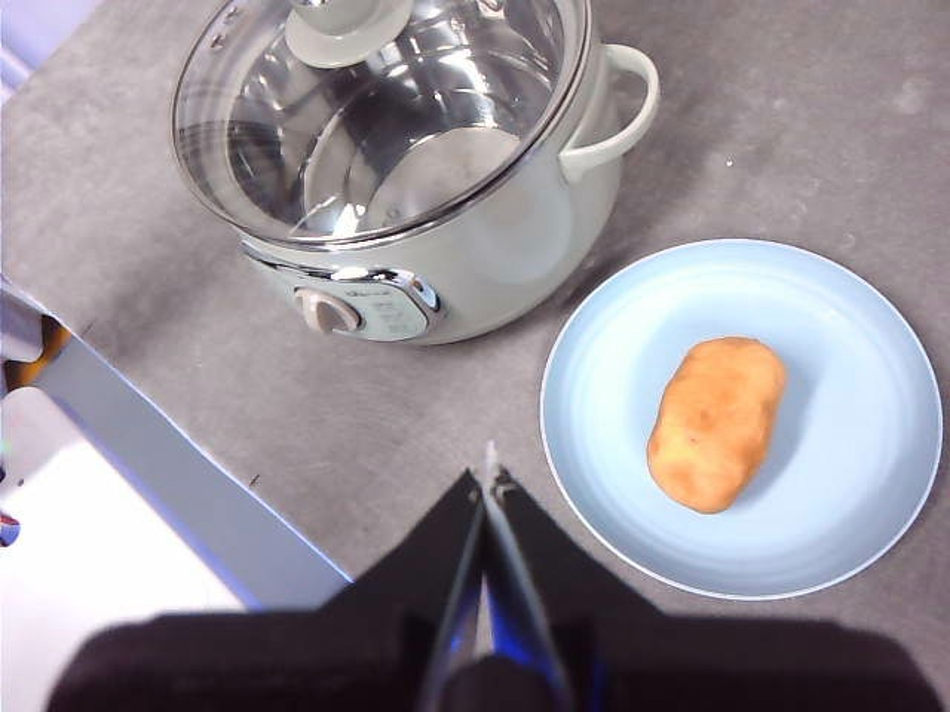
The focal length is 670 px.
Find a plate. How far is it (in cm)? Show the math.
Pixel: (594, 371)
Edges: (741, 239), (741, 600)
Size in the image = 600 - 239 = 361 px
Actual size ≈ 19.8 cm
Depth = focal length · actual size / size in the image = 670 · 19.8 / 361 = 36.7 cm
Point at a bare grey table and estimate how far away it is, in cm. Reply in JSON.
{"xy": [371, 430], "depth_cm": 43.9}
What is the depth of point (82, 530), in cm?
47.3
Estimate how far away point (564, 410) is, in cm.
39.4
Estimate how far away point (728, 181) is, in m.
0.436
